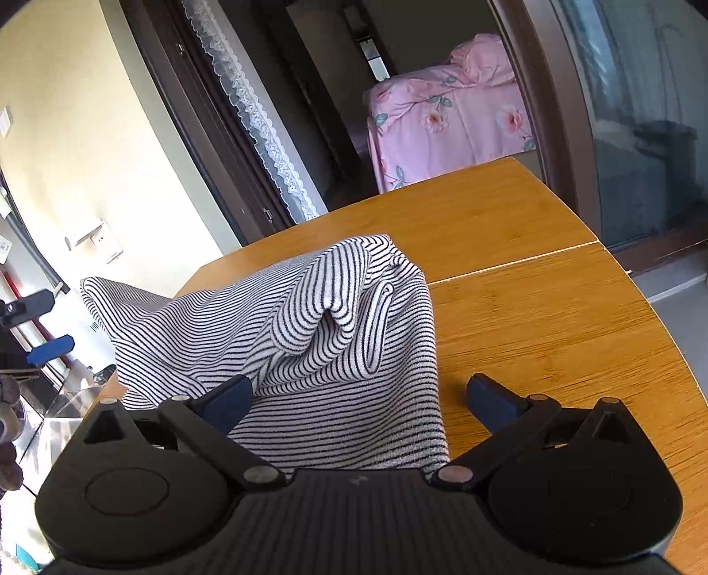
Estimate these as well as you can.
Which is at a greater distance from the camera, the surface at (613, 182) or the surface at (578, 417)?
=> the surface at (613, 182)
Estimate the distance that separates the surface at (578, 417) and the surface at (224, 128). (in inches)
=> 35.6in
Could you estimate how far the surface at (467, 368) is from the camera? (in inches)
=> 6.6in
